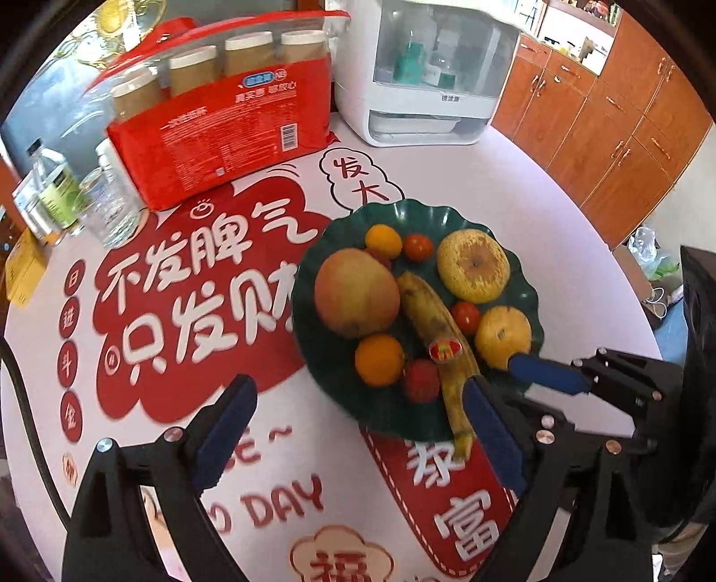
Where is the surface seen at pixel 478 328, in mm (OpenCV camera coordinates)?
(104, 21, 217)

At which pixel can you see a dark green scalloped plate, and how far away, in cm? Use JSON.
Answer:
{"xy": [517, 275], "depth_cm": 25.7}

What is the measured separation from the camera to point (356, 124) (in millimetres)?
347

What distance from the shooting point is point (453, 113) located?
0.320 metres

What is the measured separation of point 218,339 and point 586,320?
17.20 inches

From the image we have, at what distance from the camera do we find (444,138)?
39.3 cm

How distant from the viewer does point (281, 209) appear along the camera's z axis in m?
0.303

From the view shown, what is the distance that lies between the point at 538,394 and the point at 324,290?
0.772 ft

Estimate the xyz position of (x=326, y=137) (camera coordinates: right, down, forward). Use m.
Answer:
(-0.044, -0.245, 0.351)

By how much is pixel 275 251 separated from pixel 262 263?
0.062 ft

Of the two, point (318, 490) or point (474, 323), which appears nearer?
point (318, 490)

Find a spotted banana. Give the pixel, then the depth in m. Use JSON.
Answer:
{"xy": [436, 331], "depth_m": 0.206}

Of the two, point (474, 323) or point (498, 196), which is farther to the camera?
point (498, 196)

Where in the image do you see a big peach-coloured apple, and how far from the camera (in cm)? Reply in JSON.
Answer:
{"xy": [356, 299], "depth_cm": 18.3}

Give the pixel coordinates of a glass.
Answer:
(112,211)

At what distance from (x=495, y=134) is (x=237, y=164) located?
0.520 metres

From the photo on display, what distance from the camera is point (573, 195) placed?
124.8cm

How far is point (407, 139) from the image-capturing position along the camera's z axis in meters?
0.377

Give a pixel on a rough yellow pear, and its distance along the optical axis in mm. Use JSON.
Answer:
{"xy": [473, 265], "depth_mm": 222}

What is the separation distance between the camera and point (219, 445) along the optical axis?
7.6 cm

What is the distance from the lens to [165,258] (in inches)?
10.33

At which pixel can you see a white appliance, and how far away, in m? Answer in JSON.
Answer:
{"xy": [425, 76], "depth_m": 0.280}
